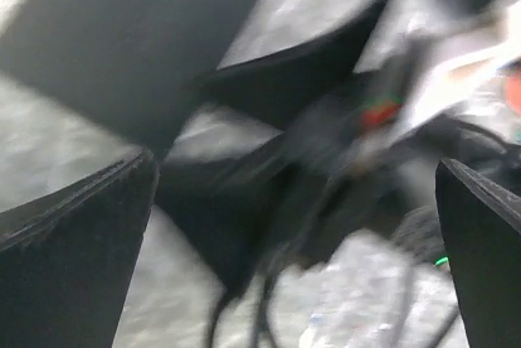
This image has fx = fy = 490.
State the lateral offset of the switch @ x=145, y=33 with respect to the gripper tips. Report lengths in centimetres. 9.0 centimetres to the left
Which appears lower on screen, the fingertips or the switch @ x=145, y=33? the fingertips
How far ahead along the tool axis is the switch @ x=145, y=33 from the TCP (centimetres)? approximately 12.6 centimetres
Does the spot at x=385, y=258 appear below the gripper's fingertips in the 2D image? yes
